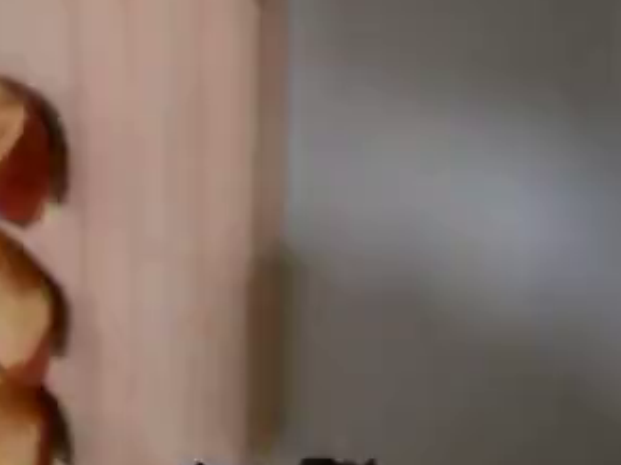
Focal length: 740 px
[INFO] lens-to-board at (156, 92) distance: 17cm
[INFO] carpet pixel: not found
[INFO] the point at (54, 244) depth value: 22cm
